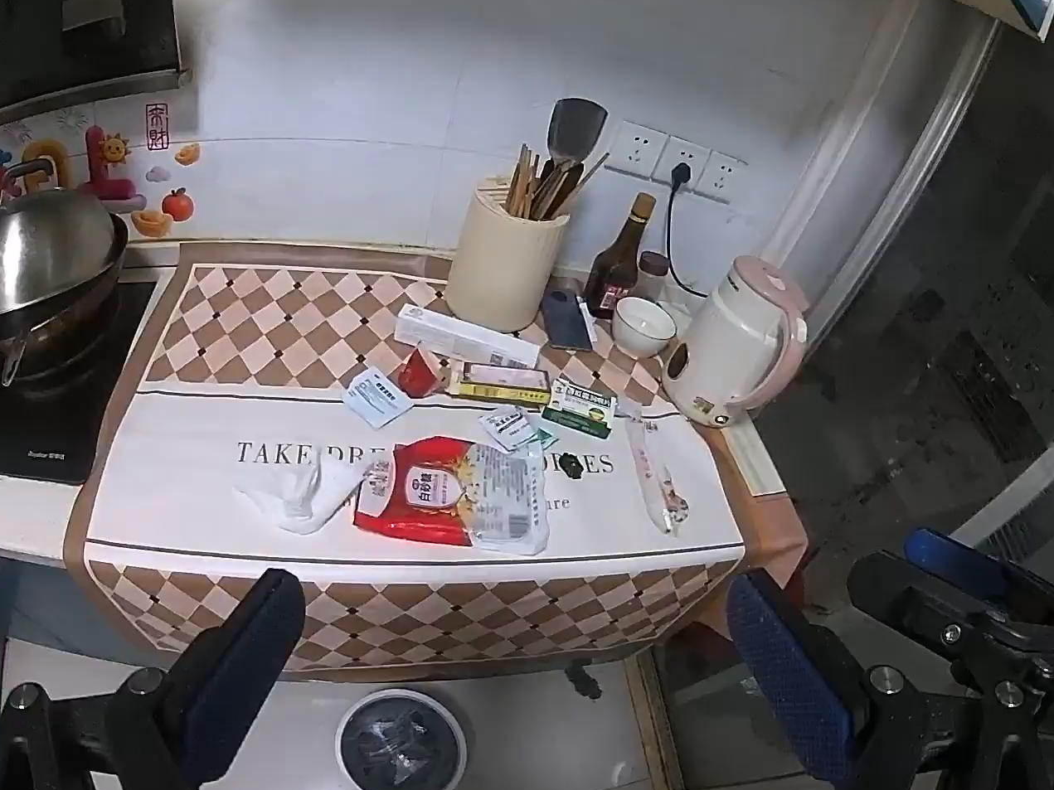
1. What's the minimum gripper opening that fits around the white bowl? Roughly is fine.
About 11 cm
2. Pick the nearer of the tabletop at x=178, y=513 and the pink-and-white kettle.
The tabletop
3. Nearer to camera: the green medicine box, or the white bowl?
The green medicine box
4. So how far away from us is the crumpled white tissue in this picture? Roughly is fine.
About 52 cm
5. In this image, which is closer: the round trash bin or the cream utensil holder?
The cream utensil holder
